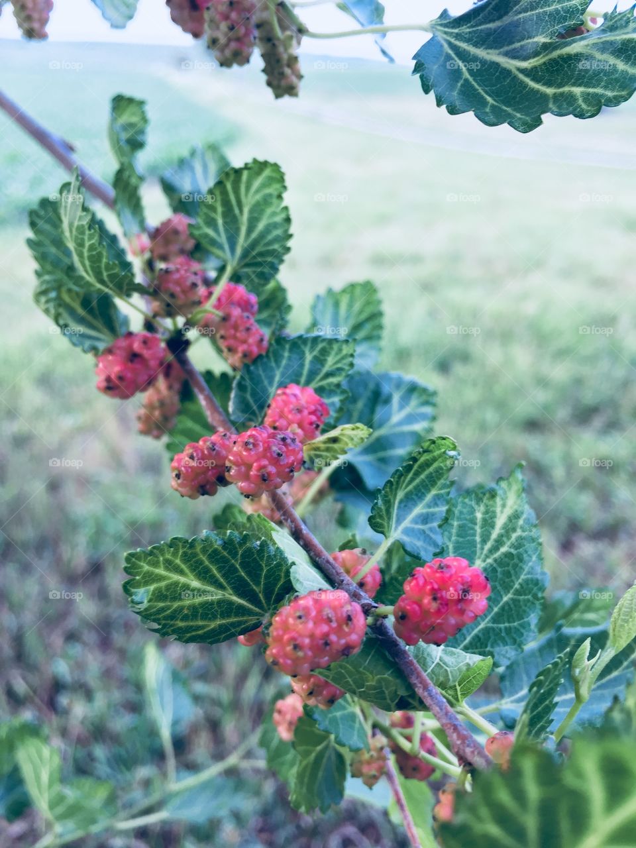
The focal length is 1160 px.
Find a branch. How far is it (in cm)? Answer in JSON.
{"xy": [280, 503], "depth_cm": 21.8}
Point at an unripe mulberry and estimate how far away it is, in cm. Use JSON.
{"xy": [315, 632], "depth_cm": 18.8}
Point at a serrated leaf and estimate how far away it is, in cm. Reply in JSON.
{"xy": [503, 562], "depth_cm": 23.4}
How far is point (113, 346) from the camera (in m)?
0.25
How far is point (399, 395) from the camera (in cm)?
28.7
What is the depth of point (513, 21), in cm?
21.8
